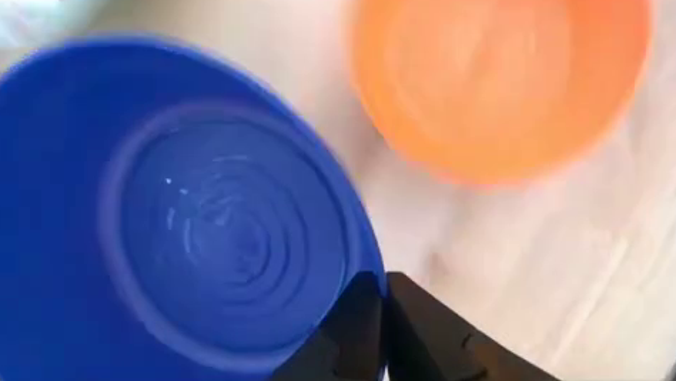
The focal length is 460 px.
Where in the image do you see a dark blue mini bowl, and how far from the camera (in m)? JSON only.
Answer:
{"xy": [153, 226], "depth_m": 0.151}

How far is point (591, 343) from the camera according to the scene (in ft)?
0.84

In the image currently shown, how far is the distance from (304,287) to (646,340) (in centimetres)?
22.1

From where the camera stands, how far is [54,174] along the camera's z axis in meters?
0.14

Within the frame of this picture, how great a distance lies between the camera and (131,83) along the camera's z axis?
126mm

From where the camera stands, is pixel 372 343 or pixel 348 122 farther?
pixel 348 122

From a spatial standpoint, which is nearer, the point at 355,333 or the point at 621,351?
the point at 355,333

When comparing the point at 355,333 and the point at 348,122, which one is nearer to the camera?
the point at 355,333

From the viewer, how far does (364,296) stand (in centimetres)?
8.8

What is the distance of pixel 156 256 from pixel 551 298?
0.688 ft

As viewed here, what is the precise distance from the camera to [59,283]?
14.3 cm

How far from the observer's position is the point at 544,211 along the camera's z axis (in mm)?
247

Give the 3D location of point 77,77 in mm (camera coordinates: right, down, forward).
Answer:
(-67, -29, 120)

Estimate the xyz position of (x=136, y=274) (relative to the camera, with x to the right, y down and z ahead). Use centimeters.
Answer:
(-6.8, 2.8, 15.4)

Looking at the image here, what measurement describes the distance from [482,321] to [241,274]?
165mm

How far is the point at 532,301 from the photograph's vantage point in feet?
0.83

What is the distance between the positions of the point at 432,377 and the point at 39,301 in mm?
129

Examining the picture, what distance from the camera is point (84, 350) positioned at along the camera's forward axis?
0.14m
